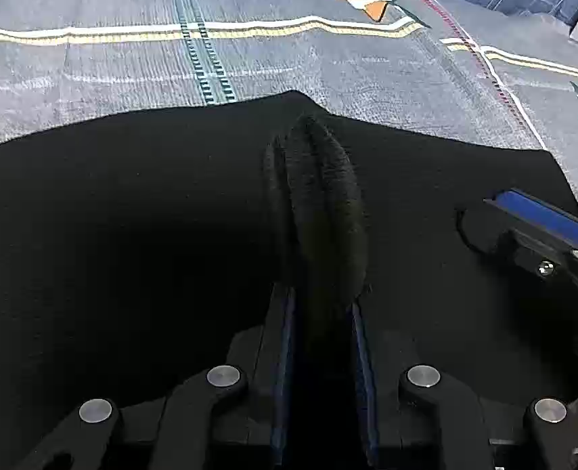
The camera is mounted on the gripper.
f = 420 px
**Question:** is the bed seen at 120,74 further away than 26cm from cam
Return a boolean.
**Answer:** False

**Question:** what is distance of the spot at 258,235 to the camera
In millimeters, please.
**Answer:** Estimated at 136mm.

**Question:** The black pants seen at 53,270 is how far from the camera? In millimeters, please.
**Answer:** I'd estimate 112mm.

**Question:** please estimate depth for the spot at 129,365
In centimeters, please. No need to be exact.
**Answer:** Approximately 11cm.

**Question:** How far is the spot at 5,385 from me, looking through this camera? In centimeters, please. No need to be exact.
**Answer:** I'd say 9cm.

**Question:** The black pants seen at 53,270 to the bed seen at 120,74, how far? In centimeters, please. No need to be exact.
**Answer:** Estimated: 12cm.

